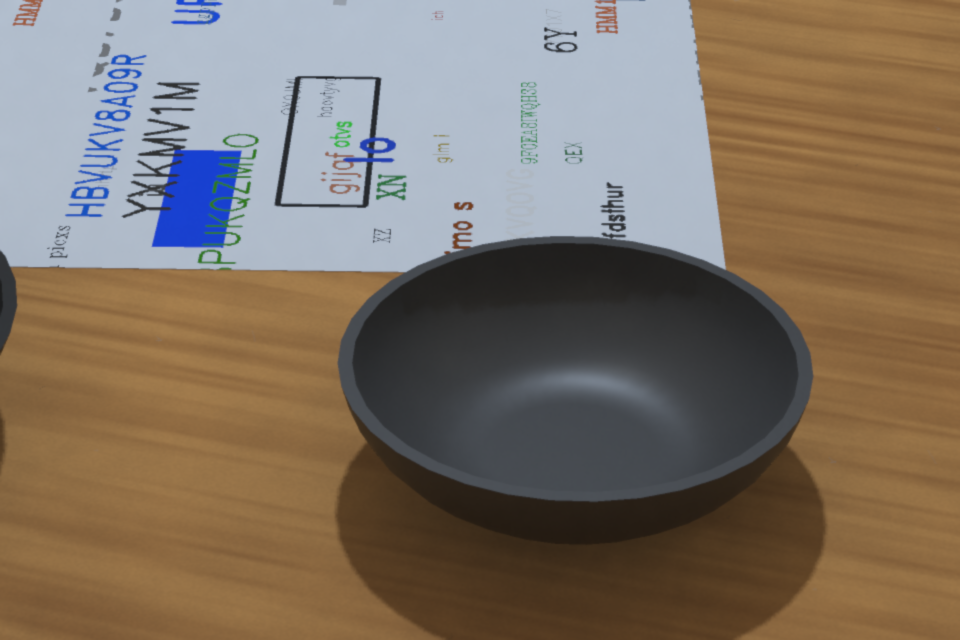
How far back from the lens is the bowl seen at (x=574, y=385), in cm? Answer: About 54.7 cm.
How far back from the lens is the point at (x=407, y=93), in cm? Answer: About 66.9 cm.
How far back from the lens is the point at (x=377, y=383), in cm? Answer: About 52.4 cm.
How far back from the lens is the point at (x=313, y=213), in cm? Answer: About 61.6 cm.
How far back from the lens is the point at (x=225, y=200), in cm? Answer: About 62.1 cm.
